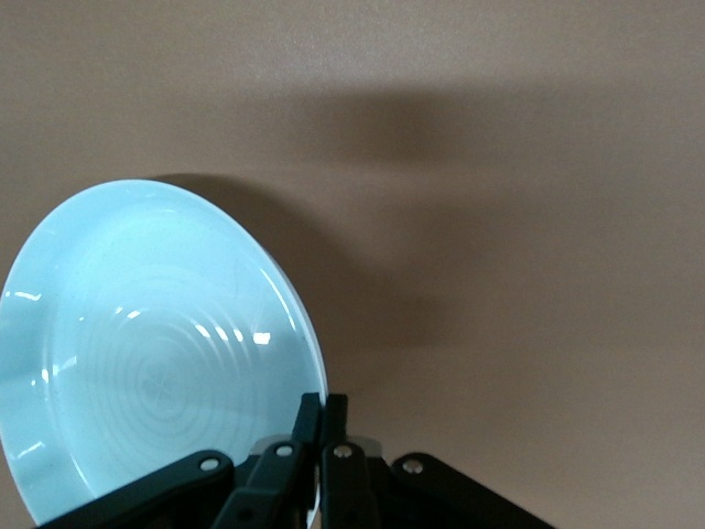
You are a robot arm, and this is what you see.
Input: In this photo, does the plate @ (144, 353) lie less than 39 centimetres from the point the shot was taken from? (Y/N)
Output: Y.
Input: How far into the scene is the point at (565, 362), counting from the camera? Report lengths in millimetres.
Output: Looks like 231 millimetres.
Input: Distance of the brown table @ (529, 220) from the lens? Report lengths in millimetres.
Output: That's 203 millimetres.
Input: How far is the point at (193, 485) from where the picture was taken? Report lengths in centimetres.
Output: 10.2 centimetres from the camera.
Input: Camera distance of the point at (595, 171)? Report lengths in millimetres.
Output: Its depth is about 192 millimetres.
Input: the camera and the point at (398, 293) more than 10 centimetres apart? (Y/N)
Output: Y.
